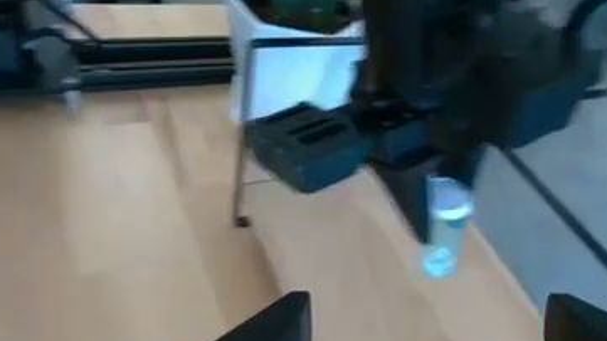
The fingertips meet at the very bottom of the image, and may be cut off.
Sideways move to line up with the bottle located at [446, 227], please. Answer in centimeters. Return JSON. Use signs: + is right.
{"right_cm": 3.0}
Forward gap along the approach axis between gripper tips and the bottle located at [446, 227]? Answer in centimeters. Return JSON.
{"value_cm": 20.2}
